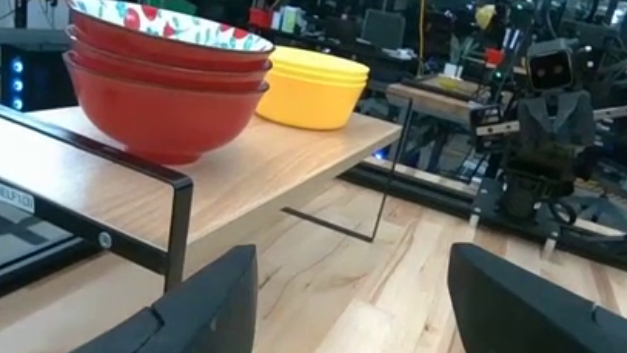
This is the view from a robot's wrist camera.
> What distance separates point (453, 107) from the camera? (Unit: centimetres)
It's 196.7 cm away.
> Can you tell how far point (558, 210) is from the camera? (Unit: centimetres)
73.4 cm or so.
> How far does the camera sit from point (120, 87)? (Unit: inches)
About 9.9 in from the camera.
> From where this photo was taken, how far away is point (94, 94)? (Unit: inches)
Roughly 10.3 in from the viewpoint.
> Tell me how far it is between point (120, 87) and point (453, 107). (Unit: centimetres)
Approximately 184.8 cm.
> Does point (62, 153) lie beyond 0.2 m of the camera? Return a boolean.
True
